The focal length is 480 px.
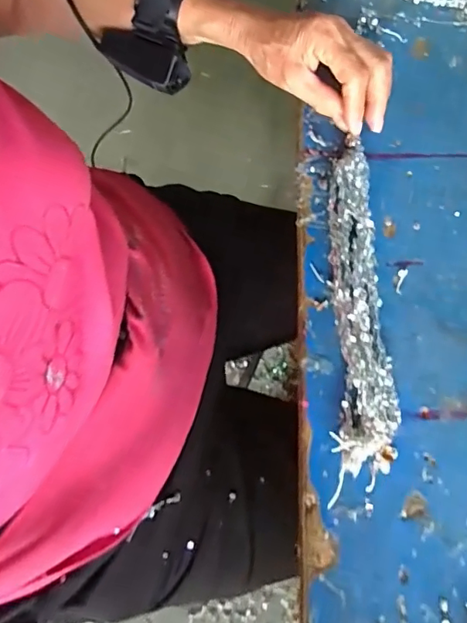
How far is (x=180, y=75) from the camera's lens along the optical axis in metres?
0.360

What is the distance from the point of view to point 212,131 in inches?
51.39

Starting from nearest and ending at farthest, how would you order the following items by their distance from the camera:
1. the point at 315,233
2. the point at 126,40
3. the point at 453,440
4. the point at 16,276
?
the point at 16,276 < the point at 453,440 < the point at 315,233 < the point at 126,40

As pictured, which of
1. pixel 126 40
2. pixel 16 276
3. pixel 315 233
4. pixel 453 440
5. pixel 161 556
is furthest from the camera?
pixel 161 556

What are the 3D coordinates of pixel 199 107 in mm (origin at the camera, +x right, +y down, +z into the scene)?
(-103, -566, 1266)

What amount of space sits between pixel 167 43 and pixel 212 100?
3.237 feet

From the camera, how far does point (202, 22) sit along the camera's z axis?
1.082 feet

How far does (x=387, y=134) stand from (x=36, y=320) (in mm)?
255

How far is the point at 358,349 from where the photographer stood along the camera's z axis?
30.0 cm

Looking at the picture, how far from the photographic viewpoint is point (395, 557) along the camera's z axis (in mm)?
298

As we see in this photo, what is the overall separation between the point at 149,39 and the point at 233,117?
98.1 cm

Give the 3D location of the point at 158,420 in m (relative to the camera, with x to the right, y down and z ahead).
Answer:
(-0.046, 0.065, 0.395)

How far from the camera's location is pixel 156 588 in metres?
0.485

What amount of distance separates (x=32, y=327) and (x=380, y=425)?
188 mm

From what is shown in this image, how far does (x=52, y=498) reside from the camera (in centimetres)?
39.2

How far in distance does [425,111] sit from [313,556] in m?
0.300

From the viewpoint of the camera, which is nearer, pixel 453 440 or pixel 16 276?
pixel 16 276

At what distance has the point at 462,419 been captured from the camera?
0.299 meters

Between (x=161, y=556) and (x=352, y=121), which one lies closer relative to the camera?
(x=352, y=121)

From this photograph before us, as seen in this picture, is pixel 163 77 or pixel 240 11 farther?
pixel 163 77

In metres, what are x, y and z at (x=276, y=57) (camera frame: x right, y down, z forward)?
(0.027, -0.183, 0.313)

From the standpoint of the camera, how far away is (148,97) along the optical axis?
1.284 m

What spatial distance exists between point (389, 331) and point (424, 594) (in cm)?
13.2
